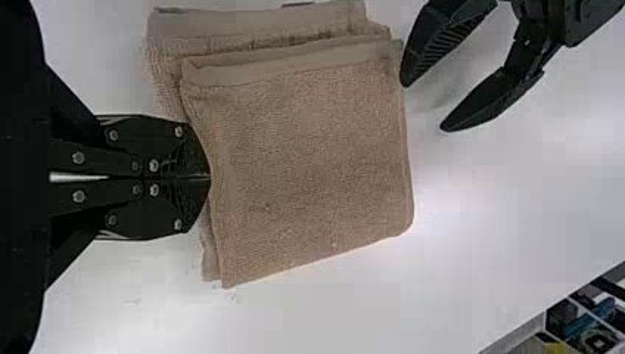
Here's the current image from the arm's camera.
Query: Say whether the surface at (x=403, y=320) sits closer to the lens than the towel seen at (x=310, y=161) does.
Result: nope
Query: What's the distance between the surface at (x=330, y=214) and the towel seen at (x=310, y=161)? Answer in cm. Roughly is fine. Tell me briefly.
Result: About 5 centimeters apart.
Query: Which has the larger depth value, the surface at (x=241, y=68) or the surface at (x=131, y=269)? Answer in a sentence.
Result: The surface at (x=131, y=269) is the farther one.
